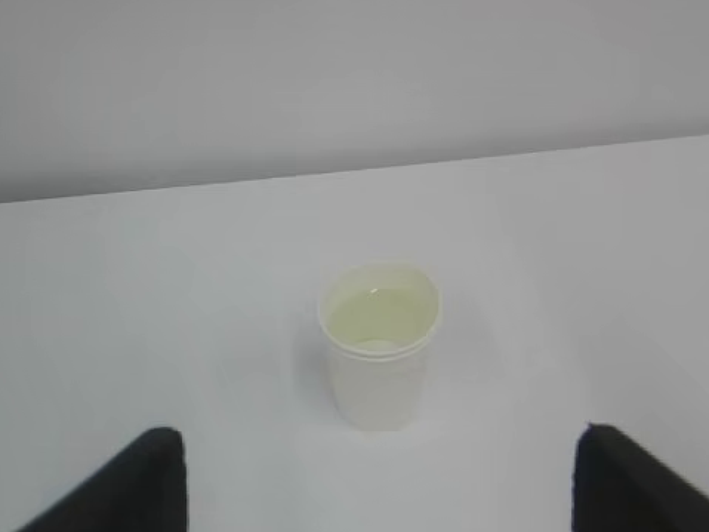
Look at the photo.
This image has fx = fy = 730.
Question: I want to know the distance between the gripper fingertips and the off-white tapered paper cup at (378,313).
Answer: 32.1 centimetres.

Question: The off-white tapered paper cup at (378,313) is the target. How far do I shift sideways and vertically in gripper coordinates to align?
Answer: Right 0.2 centimetres, down 9.6 centimetres.

